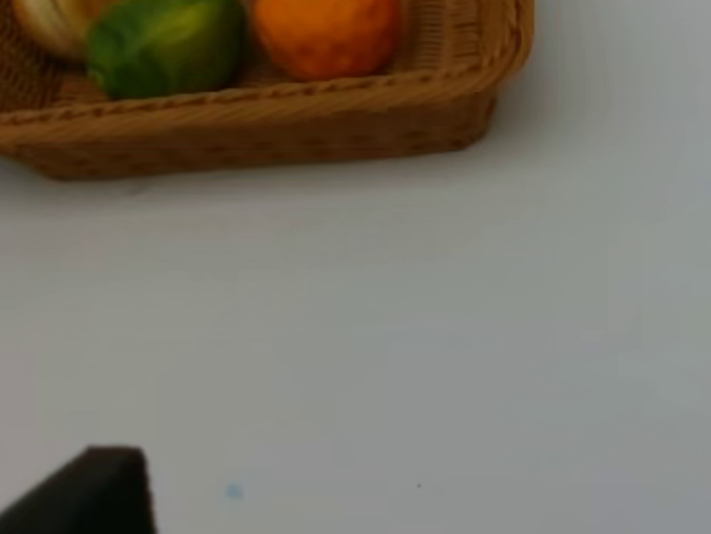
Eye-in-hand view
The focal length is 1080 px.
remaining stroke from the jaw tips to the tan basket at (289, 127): 38.1 centimetres
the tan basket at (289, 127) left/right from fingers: Left by 10.1 centimetres
